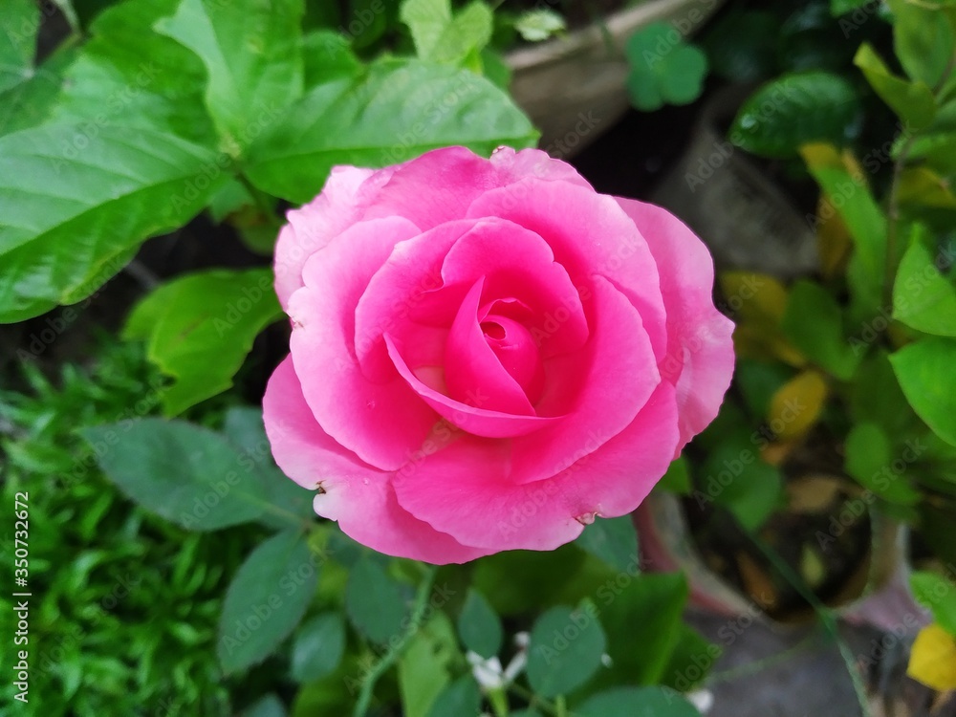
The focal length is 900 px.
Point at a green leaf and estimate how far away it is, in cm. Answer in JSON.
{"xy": [381, 123], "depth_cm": 21.8}
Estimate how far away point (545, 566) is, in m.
0.304
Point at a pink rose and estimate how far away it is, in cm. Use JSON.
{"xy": [488, 354], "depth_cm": 17.5}
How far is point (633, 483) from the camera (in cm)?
16.9
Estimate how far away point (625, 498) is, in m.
0.170
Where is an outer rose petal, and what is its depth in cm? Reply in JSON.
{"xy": [548, 502], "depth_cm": 17.2}
